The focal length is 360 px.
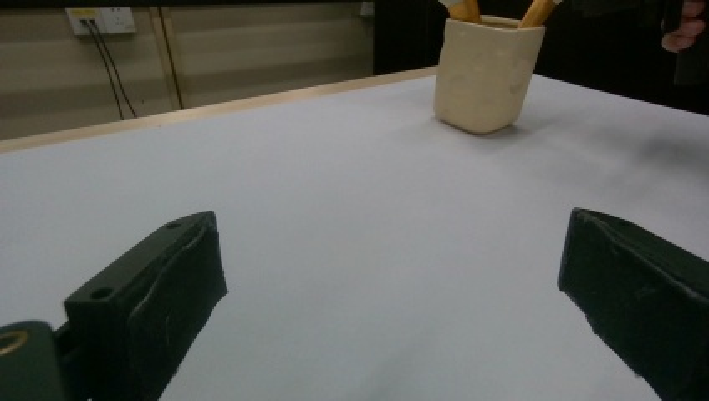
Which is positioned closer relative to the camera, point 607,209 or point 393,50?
point 607,209

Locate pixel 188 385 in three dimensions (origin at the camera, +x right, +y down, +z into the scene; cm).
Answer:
(-7.4, 8.2, 16.0)

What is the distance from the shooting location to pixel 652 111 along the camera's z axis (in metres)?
0.50

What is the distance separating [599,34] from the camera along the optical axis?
2.682 feet

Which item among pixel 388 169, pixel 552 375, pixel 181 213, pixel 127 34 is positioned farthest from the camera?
pixel 127 34

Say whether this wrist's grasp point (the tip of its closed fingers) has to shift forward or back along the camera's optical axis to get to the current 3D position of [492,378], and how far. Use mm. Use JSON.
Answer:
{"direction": "forward", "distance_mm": 57}

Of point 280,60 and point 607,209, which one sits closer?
point 607,209

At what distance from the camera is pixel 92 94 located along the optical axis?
3.924 feet

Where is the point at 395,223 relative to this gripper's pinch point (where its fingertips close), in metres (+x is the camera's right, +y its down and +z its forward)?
(0.020, 0.009, 0.150)

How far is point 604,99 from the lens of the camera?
0.53m

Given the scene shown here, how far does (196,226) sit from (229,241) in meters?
0.16

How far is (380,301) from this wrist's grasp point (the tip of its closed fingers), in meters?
0.10

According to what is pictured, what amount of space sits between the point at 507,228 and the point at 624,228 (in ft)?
0.65

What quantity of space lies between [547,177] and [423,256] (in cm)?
17.1

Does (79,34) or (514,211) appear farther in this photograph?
(79,34)

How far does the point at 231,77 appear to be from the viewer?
147.6cm

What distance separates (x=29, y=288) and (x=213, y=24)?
138.6cm

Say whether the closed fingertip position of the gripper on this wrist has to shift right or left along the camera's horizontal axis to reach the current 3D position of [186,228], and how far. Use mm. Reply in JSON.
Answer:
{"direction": "left", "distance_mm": 47}

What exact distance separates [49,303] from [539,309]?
26.7 centimetres

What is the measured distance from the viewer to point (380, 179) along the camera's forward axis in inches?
12.29

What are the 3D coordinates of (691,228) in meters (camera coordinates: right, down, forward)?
(0.258, 0.021, 0.277)

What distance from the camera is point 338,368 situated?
17.1 cm

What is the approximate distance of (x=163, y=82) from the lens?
1.33 m

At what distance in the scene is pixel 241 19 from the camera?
1.39 m

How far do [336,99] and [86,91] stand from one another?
113.8 centimetres

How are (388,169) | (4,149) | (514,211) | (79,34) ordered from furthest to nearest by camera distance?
(79,34), (4,149), (388,169), (514,211)

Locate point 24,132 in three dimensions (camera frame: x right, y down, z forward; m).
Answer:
(-1.044, -0.216, 1.138)
